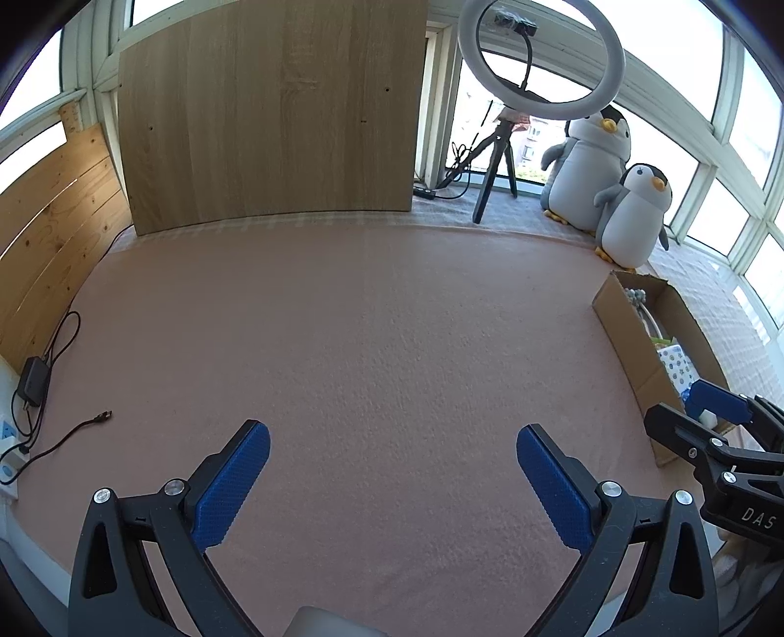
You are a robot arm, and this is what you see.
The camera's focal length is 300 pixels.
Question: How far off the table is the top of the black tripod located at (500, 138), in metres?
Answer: 0.167 metres

